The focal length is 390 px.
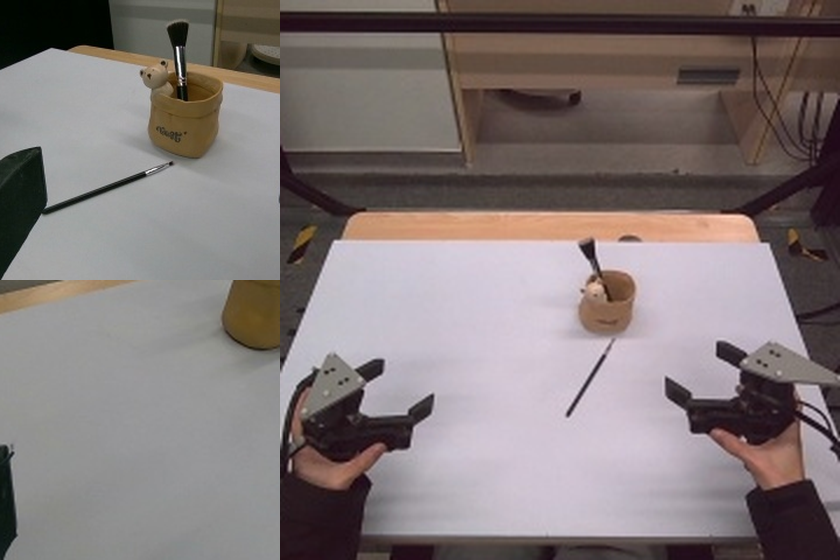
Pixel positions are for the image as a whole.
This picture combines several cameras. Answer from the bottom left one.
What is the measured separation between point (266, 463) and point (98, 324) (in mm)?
229

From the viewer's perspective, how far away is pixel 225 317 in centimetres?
38.2

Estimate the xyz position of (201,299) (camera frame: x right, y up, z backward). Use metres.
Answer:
(0.070, 0.138, -0.455)

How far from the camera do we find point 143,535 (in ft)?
0.713

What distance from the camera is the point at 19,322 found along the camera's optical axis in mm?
405

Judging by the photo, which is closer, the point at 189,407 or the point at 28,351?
the point at 189,407

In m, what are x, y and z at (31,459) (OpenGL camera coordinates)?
(-0.072, -0.027, -0.260)

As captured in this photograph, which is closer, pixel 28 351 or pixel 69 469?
pixel 69 469

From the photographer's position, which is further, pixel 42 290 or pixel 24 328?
pixel 42 290

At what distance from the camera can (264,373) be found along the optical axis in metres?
0.343

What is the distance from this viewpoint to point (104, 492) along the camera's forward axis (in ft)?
0.787

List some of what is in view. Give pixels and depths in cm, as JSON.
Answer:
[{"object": "cup", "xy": [275, 297], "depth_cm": 33.8}]

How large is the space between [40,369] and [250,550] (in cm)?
22.7

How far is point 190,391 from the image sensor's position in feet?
1.055

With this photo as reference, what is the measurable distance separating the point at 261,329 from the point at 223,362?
0.146 ft

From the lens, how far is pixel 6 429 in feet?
0.926

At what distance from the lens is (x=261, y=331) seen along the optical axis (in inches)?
14.03

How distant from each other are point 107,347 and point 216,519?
20.5cm
